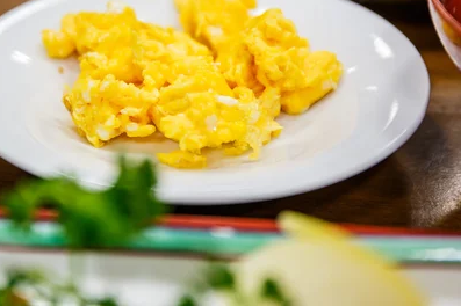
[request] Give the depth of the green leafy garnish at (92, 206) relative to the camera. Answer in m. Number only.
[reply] 0.298
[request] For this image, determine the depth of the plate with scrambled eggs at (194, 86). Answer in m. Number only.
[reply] 0.410
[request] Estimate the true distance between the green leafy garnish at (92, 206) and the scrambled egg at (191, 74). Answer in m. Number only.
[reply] 0.132
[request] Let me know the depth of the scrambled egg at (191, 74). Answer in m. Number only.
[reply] 0.420
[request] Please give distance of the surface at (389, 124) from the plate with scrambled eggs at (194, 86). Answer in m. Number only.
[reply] 0.072
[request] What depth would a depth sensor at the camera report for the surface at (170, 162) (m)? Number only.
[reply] 0.400
